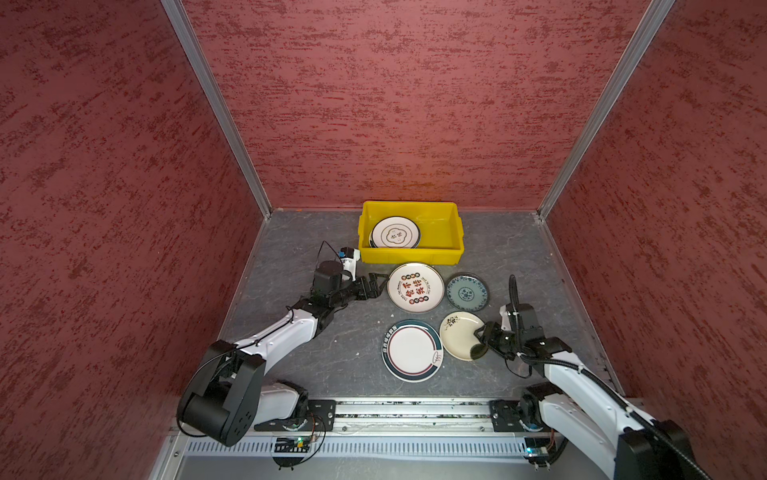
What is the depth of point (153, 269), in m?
0.68
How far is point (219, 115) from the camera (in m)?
0.94
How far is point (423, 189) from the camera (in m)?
1.20
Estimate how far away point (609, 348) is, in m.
0.91
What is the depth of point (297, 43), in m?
0.79
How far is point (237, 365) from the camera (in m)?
0.47
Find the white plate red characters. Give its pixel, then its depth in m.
(414, 287), 1.004 m
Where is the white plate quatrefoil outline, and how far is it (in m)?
(388, 232), 1.120 m
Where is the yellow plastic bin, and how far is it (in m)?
(441, 241), 1.138 m
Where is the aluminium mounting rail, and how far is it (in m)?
(354, 439), 0.723 m
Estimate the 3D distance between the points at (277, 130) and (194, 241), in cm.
45.1
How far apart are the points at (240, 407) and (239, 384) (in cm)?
3.0
